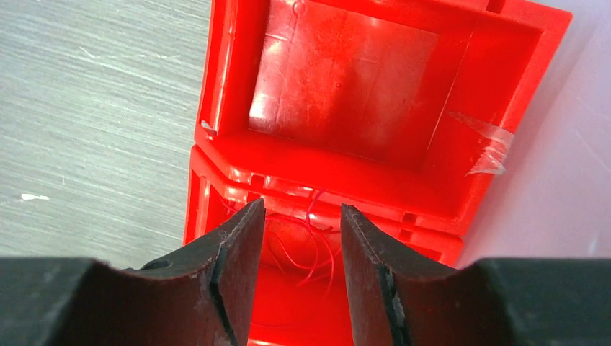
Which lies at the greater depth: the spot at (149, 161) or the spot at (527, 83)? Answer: the spot at (149, 161)
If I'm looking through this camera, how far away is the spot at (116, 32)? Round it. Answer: That's 9 inches.
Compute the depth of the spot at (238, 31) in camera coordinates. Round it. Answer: I'd estimate 7 inches.
